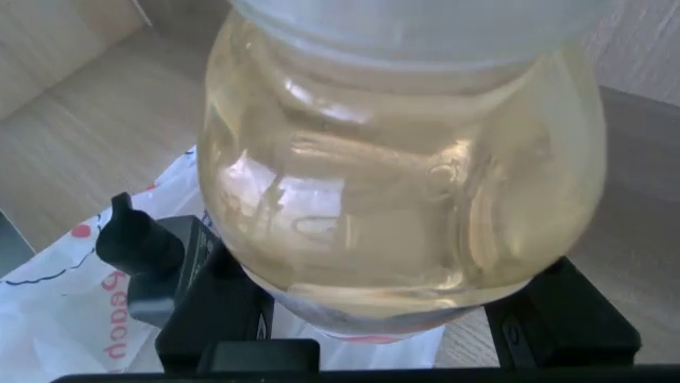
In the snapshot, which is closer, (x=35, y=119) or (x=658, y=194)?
(x=658, y=194)

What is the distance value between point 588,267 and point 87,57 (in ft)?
2.381

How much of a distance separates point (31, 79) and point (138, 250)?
20.59 inches

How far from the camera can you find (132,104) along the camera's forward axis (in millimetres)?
515

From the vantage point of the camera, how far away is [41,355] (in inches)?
8.35

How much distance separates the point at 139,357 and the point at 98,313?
0.046 meters

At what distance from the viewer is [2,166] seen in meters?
0.469

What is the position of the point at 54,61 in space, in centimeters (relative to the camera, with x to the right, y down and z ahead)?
(-43.5, -19.5, 52.4)

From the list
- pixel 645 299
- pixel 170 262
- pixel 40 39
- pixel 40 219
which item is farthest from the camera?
pixel 40 39

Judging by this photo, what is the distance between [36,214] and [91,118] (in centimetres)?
16.8

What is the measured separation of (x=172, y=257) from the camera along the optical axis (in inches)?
7.89

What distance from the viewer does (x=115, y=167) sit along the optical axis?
43.6 centimetres

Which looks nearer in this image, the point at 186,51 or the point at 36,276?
the point at 36,276

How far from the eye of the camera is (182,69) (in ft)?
1.848

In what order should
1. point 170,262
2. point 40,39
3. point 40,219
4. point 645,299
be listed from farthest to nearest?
1. point 40,39
2. point 40,219
3. point 645,299
4. point 170,262

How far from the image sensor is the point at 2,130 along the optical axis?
1.679ft

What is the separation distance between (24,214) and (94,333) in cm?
26.6

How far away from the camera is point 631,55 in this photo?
13.38 inches

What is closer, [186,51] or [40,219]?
[40,219]

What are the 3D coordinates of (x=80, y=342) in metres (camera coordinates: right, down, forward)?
(-0.179, 0.107, 0.236)

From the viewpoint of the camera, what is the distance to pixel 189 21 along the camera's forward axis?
63.5cm

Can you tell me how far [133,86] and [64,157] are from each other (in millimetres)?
155

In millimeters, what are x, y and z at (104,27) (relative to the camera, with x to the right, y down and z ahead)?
(-378, -260, 552)
